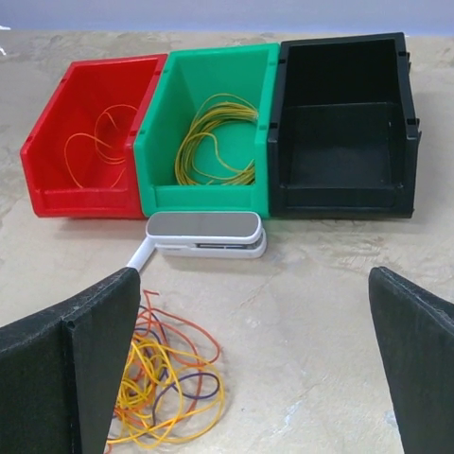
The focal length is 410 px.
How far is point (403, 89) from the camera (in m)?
0.35
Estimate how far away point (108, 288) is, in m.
0.12
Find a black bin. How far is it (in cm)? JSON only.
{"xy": [342, 141], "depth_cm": 43.4}
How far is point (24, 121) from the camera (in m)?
0.56
